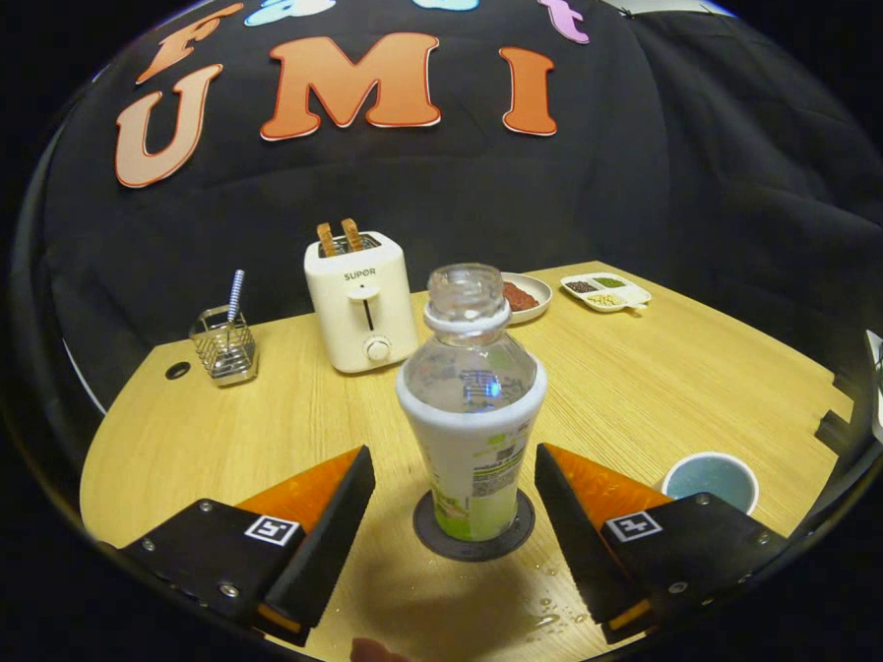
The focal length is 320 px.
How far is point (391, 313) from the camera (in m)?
0.396
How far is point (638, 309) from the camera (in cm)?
56.1
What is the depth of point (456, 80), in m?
0.510
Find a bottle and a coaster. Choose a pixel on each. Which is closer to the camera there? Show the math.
Bottle: at (472, 417), depth ≈ 11.0 cm
Coaster: at (476, 550), depth ≈ 18.9 cm
Comparison: 11.0 < 18.9
Closer to the camera: bottle
